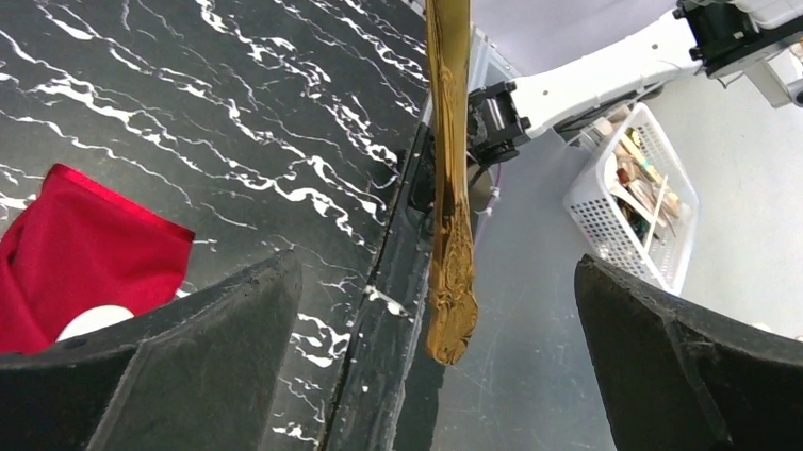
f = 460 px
fingertip distance (the red napkin at 92,251)	313 millimetres.
the gold blade at 453,301 distance from lens	147 millimetres.
